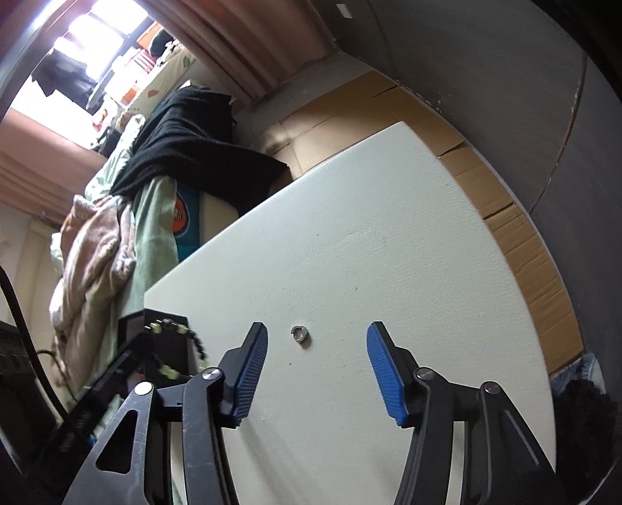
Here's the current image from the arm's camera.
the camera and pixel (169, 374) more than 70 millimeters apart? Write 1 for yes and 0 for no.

1

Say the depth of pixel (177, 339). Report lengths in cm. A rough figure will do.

23 centimeters

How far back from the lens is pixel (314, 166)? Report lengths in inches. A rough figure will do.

33 inches

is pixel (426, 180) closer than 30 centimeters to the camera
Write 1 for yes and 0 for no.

1

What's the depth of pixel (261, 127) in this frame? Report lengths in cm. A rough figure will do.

110 centimeters

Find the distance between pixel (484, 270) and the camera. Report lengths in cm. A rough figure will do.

13 centimeters

